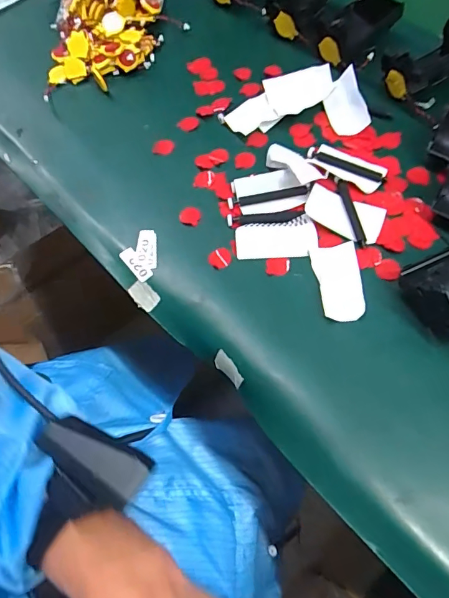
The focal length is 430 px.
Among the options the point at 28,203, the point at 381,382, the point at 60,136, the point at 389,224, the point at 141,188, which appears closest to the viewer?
the point at 381,382

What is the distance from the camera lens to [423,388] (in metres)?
0.25

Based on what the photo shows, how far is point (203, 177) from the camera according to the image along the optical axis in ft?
1.11

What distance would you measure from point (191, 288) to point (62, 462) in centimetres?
13.4

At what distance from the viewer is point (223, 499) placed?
0.38 m

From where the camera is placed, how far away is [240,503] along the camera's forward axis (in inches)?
15.33

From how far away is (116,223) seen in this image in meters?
0.33

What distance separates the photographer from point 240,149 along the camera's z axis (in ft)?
1.15

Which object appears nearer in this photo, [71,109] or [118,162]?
[118,162]

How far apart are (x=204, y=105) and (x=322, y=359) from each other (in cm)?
24.5

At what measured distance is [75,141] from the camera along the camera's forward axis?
0.38 meters

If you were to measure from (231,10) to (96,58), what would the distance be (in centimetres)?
14.2

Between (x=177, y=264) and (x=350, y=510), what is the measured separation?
0.614ft

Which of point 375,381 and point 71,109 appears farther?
point 71,109

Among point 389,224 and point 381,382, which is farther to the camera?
point 389,224

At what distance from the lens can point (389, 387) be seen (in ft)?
0.83

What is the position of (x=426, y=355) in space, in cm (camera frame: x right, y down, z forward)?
(12.3, 3.4, 25.8)

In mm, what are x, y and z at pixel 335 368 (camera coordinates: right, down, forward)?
(68, 43, 264)

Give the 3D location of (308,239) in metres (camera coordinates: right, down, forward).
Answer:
(0.059, -0.042, 0.301)

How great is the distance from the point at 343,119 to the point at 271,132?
0.191 feet

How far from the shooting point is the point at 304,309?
280 millimetres

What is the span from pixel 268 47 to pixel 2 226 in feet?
2.42

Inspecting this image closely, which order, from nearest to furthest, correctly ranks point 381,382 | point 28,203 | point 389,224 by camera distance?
point 381,382
point 389,224
point 28,203
